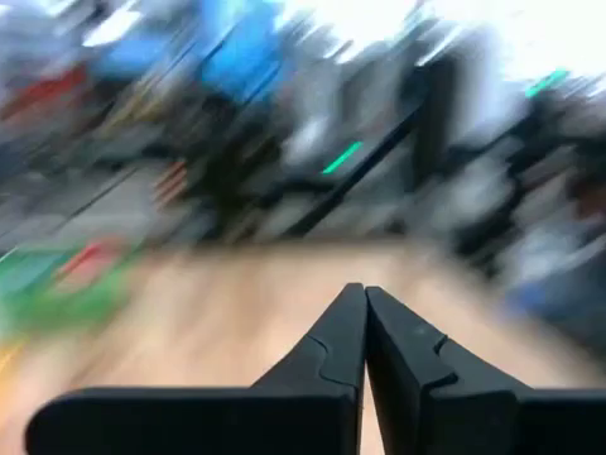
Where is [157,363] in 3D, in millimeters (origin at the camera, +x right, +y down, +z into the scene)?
(-121, 113, 345)

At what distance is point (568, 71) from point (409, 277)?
0.853 meters

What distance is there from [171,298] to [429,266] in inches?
12.69

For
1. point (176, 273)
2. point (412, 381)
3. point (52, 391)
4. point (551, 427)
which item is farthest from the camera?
point (176, 273)

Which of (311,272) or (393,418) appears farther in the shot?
(311,272)

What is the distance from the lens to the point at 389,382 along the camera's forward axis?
2.99 inches

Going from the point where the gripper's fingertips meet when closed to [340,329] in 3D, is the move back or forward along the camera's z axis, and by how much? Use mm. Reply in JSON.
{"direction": "back", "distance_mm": 31}

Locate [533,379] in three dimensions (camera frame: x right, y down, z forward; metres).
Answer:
(0.190, 0.125, 0.323)

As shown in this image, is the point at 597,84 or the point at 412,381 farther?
the point at 597,84

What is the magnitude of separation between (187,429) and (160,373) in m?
0.332

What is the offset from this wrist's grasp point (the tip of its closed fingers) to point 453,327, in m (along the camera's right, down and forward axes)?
(0.132, 0.079, 0.285)

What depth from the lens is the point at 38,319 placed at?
406 mm

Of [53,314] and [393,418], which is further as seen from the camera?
[53,314]

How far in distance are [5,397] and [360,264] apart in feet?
1.236

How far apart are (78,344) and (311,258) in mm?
282

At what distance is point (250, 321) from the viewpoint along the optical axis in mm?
404

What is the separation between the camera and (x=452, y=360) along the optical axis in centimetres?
6.4

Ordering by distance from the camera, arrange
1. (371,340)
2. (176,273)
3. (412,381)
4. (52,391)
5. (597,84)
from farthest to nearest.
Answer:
1. (597,84)
2. (176,273)
3. (52,391)
4. (371,340)
5. (412,381)

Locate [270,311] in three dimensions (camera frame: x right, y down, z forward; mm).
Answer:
(-32, 86, 422)

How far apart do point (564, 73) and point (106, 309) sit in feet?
3.698

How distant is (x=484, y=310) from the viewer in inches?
16.79

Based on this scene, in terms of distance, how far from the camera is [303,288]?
1.544 feet

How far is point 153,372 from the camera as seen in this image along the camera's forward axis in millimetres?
335

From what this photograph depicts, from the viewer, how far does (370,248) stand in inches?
23.07

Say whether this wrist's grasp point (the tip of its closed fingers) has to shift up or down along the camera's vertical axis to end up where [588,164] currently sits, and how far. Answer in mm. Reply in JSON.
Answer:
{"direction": "up", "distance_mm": 171}

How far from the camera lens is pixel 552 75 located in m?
0.992

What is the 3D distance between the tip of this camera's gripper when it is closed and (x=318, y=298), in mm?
345
